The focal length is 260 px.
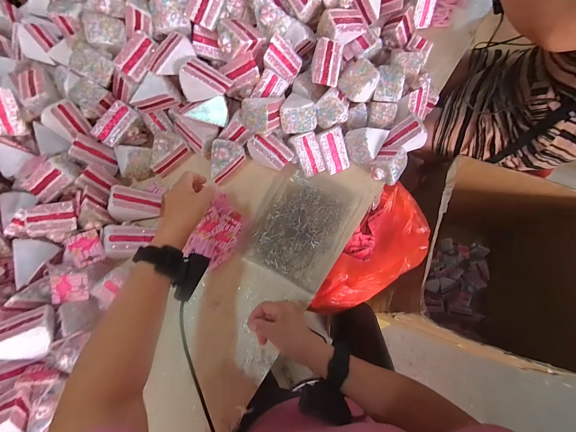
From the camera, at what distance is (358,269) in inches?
22.70

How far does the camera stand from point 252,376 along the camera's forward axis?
0.458 metres

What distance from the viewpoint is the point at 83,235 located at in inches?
19.14

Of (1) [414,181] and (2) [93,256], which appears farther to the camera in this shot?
(1) [414,181]

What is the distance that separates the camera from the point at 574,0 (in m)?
0.519

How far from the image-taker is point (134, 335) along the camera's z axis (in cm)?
29.8

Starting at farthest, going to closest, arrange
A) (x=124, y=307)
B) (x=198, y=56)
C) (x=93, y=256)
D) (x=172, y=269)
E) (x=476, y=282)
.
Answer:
(x=476, y=282) > (x=198, y=56) > (x=93, y=256) > (x=172, y=269) > (x=124, y=307)

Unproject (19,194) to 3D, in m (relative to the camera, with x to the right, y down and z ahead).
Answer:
(-0.529, -0.042, 0.514)

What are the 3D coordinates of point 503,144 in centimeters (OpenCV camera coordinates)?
(72.9, -24.3, 88.5)

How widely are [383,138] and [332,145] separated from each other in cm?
11.8

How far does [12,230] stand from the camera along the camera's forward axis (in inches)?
18.57

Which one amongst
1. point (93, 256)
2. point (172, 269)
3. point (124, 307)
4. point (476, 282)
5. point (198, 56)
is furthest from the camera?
point (476, 282)

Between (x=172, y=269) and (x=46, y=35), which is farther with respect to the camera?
(x=46, y=35)

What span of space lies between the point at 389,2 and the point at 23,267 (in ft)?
2.871

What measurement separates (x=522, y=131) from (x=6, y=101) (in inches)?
54.31

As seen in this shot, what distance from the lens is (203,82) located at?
1.595ft

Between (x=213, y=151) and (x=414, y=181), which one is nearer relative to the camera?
(x=213, y=151)

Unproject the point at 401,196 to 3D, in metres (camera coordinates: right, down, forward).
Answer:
(0.282, -0.047, 0.651)

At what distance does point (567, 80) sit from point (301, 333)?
0.991 meters

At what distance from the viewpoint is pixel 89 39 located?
0.516 m

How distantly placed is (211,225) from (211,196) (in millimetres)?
103

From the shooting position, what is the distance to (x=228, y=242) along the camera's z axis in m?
0.514

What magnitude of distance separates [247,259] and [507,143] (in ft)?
3.128
